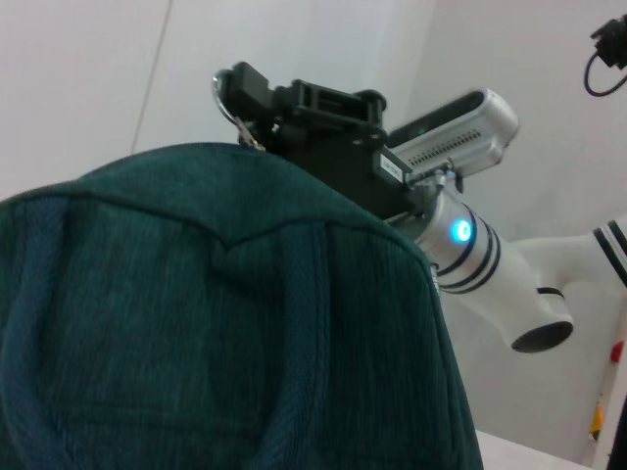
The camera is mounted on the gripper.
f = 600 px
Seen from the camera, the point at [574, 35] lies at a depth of 1.4 metres.
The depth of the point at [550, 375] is 1.4 metres.
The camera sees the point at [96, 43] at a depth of 0.5 metres.
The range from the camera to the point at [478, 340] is 1.4 metres.
